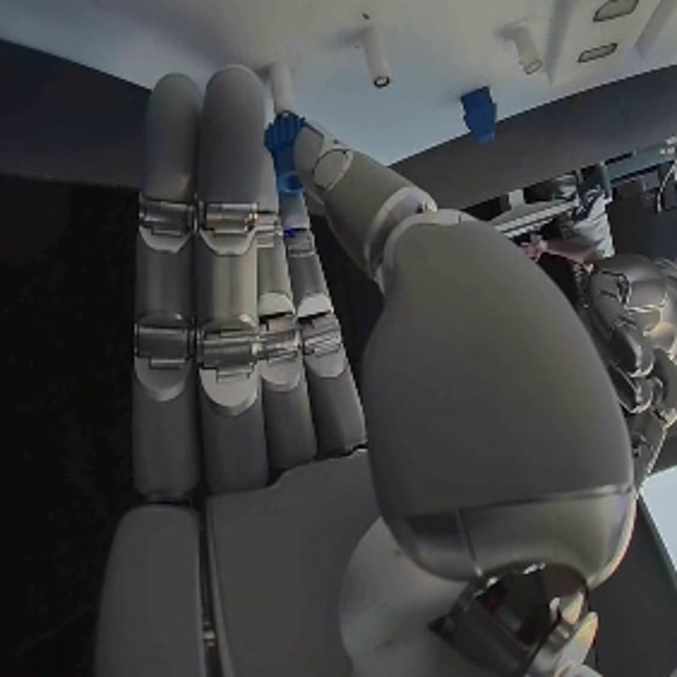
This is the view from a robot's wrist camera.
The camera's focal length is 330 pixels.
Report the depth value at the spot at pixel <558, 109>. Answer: It's about 7.8 inches away.
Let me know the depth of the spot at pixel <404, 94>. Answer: About 5.9 inches.
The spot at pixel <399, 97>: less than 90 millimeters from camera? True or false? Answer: False.
